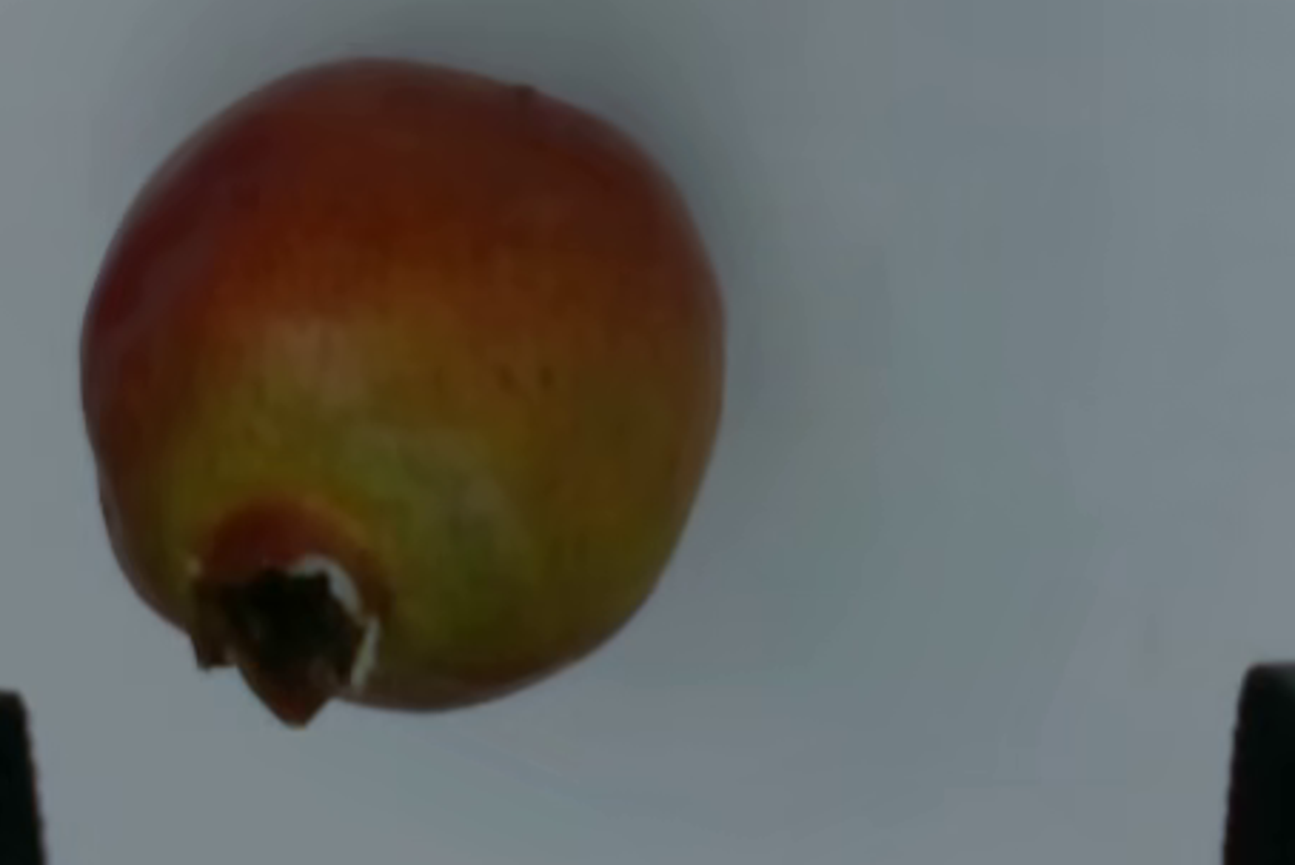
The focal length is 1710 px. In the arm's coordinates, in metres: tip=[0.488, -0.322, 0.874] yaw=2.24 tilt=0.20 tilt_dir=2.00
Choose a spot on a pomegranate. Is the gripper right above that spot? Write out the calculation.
Pomegranate: pixel (406, 383)
Going straight down, the gripper lands at: (494, 355)
Gap right in the image ≈ -0.010 m
Gap up in the image ≈ -0.001 m
Image right, in the arm's axes = (cos(yaw), sin(yaw)) = (cos(2.24), sin(2.24)) = (-0.620, 0.784)
Image up, in the arm's axes = (-sin(yaw), cos(yaw)) = (-0.784, -0.620)
Move = gap right · image right + gap up · image up = -0.010 · (-0.620, 0.784) + (-0.001) · (-0.784, -0.620) = (0.007, -0.007) m
Goal = tip + move = (0.488, -0.322) + (0.007, -0.007) = (0.495, -0.329) m
Distance to move = √(0.007² + (-0.007)²) = 0.010 m
Lined up (within 0.02 m)? 0.010 < 0.02, so yes
